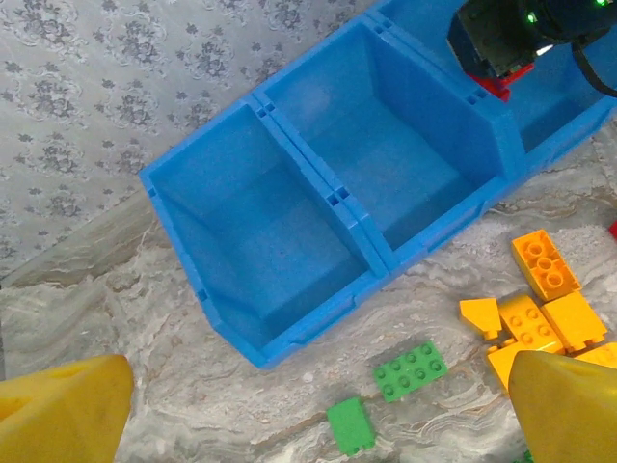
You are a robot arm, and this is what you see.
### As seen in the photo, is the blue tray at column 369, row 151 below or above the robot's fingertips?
above

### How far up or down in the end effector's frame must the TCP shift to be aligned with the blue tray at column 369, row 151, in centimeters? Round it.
down by 4 centimeters

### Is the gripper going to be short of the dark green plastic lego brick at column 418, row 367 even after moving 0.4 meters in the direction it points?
no

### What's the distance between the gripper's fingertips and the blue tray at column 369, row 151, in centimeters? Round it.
about 41 centimeters

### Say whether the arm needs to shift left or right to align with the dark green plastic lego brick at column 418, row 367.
right

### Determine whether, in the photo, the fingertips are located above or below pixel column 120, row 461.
above

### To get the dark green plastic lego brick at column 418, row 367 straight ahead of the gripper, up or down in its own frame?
down

